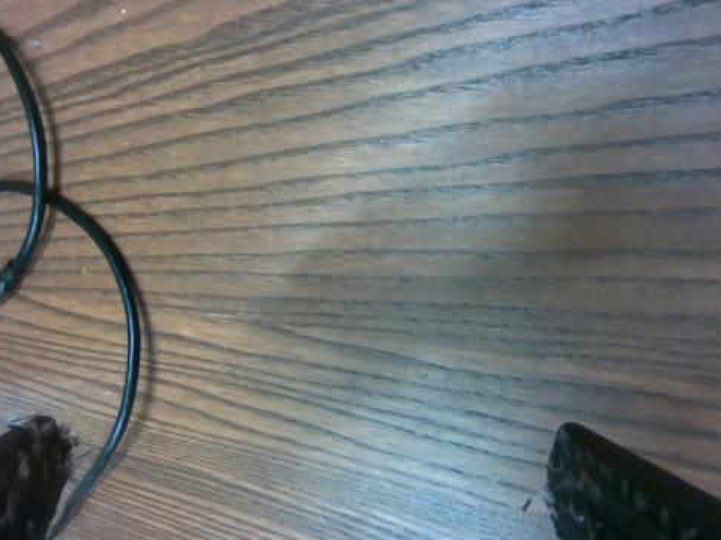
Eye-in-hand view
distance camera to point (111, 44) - 16.6 cm
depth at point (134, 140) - 17.3 cm
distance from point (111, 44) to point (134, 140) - 3.4 cm
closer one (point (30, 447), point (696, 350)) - point (30, 447)
